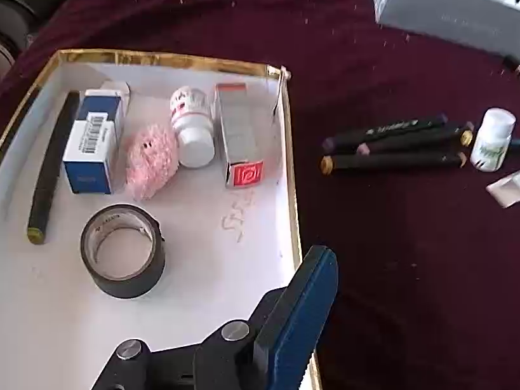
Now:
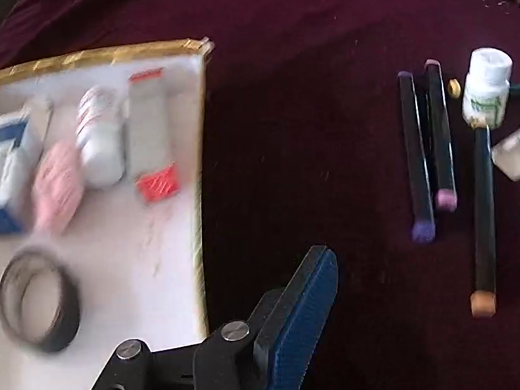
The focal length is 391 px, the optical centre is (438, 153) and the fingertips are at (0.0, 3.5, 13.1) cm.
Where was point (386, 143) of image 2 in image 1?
[412, 173]
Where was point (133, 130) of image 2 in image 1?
[224, 127]
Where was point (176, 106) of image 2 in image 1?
[259, 116]
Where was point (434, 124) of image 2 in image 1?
[451, 162]
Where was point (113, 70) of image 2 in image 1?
[195, 75]
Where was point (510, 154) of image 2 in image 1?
[503, 188]
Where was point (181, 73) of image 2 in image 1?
[261, 91]
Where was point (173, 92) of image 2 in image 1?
[255, 104]
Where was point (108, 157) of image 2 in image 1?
[205, 143]
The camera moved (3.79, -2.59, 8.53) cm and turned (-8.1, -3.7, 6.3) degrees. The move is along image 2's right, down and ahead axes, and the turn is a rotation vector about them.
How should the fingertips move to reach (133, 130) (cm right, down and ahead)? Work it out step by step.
Same point in image 1: (224, 127)
Lens distortion: too large to triangulate
Estimated depth: about 18.3 cm
Right of the camera: about -18.5 cm
Down from the camera: about -1.4 cm
Offset = (right, down, depth) - fingertips = (-18.5, -1.4, 18.3) - (0.0, 3.5, 13.1) = (-18.5, -4.9, 5.2) cm
Between the fingers? no
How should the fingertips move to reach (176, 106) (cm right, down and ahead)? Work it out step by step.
Same point in image 1: (259, 116)
Lens distortion: too large to triangulate
Estimated depth: about 20.9 cm
Right of the camera: about -16.8 cm
Down from the camera: about -3.0 cm
Offset = (right, down, depth) - fingertips = (-16.8, -3.0, 20.9) - (0.0, 3.5, 13.1) = (-16.8, -6.5, 7.8) cm
Between the fingers? no
